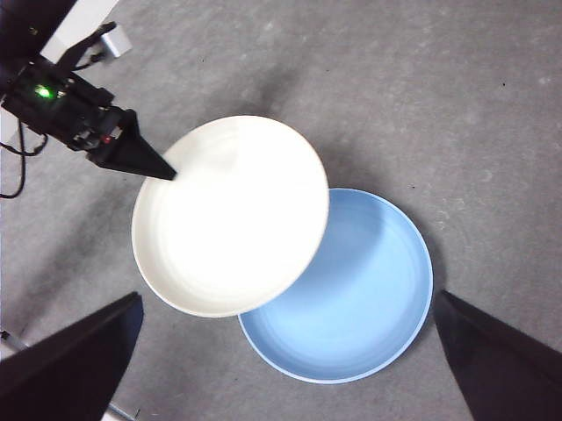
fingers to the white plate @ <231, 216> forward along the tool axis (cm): 27
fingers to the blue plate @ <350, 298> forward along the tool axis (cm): 24
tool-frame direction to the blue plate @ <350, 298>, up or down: down
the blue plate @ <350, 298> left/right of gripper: right
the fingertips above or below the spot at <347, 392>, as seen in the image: above
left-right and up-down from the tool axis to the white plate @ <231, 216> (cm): left by 6; down by 8
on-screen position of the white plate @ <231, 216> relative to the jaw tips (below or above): above
